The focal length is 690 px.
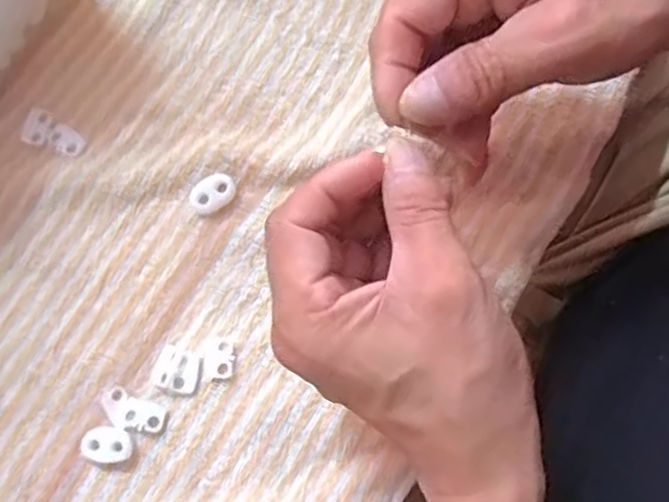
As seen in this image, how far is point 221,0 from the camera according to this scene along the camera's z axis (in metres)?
0.353

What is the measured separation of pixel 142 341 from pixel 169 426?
0.041m

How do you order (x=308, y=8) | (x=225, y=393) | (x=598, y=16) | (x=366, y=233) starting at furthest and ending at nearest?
(x=308, y=8)
(x=225, y=393)
(x=366, y=233)
(x=598, y=16)

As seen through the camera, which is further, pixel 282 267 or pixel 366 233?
pixel 366 233

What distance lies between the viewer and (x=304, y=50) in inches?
13.72

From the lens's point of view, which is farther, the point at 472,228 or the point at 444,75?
the point at 472,228

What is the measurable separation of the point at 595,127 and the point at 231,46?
182 mm

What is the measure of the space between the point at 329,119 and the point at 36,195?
14.5 centimetres

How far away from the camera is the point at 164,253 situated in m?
0.327

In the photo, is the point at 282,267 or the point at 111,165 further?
the point at 111,165

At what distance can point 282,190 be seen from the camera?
330 mm

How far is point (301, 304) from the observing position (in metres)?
0.233

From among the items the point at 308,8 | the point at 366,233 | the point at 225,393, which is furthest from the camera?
the point at 308,8

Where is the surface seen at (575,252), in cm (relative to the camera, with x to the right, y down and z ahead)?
(13.8, 0.1, 40.0)

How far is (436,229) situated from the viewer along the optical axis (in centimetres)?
23.7

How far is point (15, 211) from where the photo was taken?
0.329m

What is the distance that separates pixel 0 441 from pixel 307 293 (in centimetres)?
17.7

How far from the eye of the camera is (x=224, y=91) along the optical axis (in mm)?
344

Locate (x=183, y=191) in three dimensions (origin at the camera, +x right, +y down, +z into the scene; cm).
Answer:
(-7.2, -2.8, 33.0)

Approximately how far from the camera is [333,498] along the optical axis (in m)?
0.299

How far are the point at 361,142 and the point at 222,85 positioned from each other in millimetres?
76

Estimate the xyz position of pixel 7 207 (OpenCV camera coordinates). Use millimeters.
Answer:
(-156, -21, 330)

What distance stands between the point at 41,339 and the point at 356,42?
209mm
